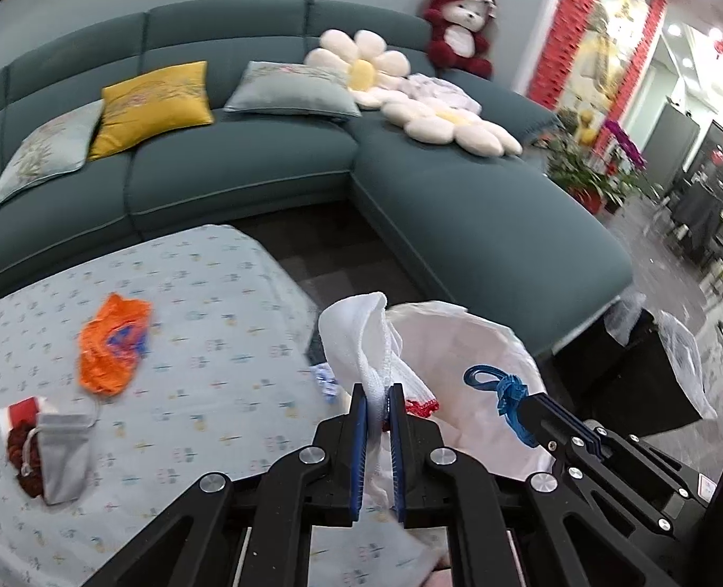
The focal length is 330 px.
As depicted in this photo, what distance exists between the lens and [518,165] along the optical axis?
3.269 feet

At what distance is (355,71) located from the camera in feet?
3.930

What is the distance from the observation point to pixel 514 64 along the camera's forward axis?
4.266 feet

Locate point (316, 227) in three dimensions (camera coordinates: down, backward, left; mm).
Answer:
(-258, -1248, 176)

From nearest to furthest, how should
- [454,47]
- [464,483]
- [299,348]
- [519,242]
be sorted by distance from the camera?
[464,483] < [299,348] < [519,242] < [454,47]

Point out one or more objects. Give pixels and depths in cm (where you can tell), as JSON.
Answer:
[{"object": "patterned counter", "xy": [206, 291], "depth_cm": 40.2}, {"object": "grey pouch", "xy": [64, 453]}, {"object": "orange wrapper", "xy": [113, 346], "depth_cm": 29.9}]

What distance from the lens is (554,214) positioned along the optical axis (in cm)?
80.9

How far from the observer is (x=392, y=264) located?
46.04 inches

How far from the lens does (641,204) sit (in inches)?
120.65

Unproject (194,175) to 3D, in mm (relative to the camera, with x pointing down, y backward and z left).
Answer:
(-319, -754, 449)

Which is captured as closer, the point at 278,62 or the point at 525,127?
the point at 278,62

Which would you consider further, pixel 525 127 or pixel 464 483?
pixel 525 127

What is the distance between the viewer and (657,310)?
1517 millimetres

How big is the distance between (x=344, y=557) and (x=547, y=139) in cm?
195.6

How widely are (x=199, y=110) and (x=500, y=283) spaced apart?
0.998 meters

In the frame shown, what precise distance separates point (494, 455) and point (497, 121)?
1.412 metres

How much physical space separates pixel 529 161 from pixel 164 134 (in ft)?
6.236

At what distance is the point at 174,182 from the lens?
28.78 inches
